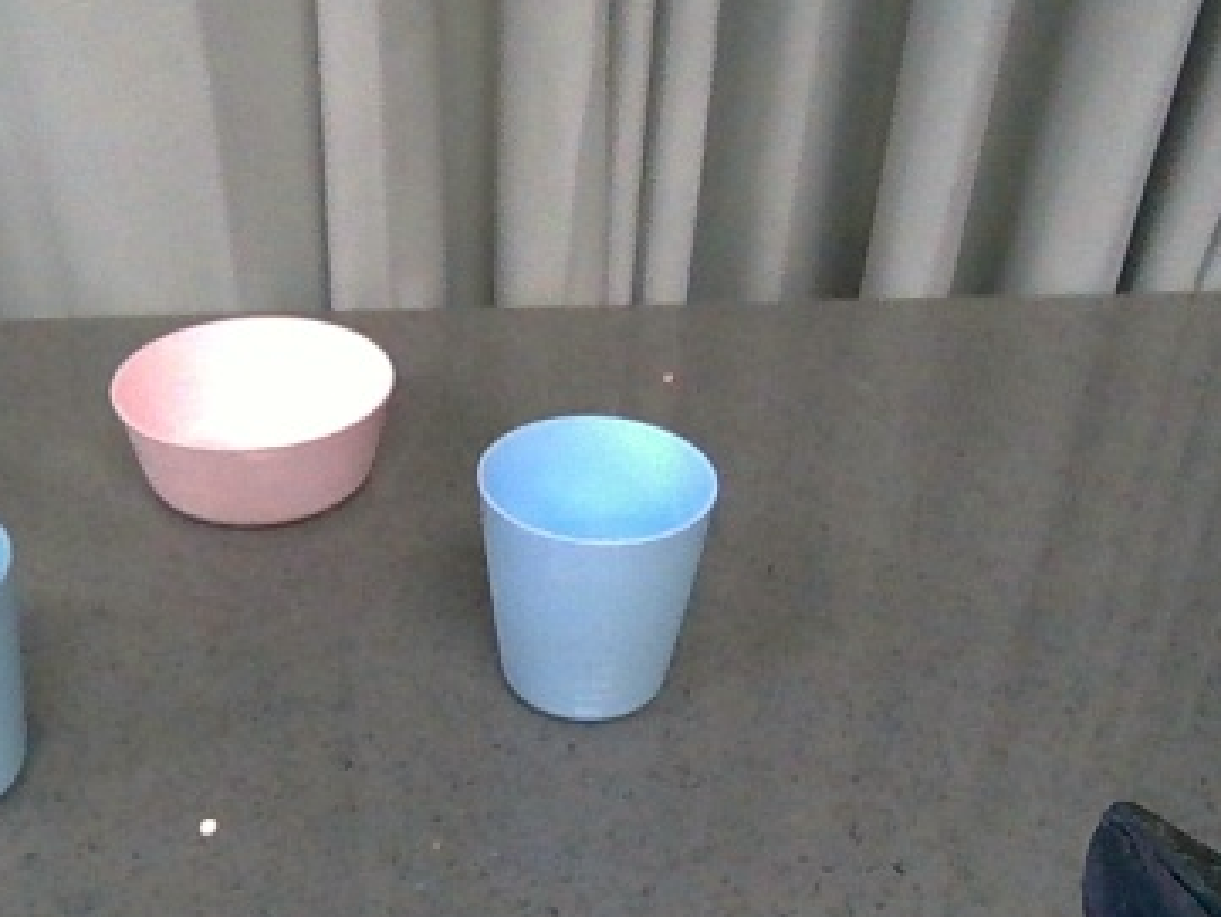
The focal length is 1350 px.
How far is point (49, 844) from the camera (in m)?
0.413
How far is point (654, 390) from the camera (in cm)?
66.7
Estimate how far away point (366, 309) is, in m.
0.749
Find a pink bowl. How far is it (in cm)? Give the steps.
Location: (251, 417)
Edge pixels: (123, 422), (380, 422)
Size in the image = 380 - 123 = 257 px
True size ≈ 11.1 cm
Depth = focal length × true size / size in the image = 1350 × 11.1 / 257 = 58.3 cm
